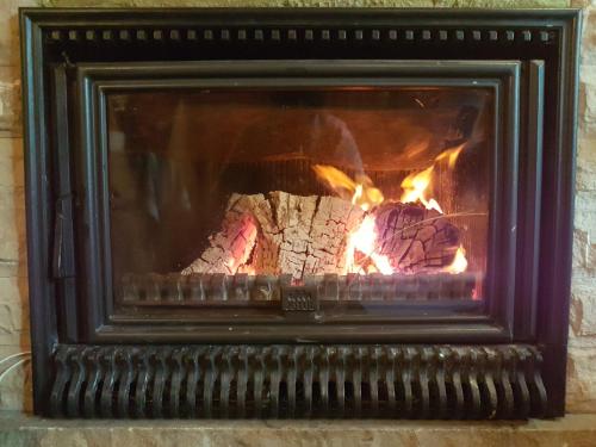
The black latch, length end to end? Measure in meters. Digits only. 0.109
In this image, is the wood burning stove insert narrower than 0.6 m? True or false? False.
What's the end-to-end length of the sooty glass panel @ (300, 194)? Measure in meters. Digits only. 0.533
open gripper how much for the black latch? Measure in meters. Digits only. 0.024
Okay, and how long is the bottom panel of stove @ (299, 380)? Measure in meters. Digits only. 0.653
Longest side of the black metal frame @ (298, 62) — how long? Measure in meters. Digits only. 0.721
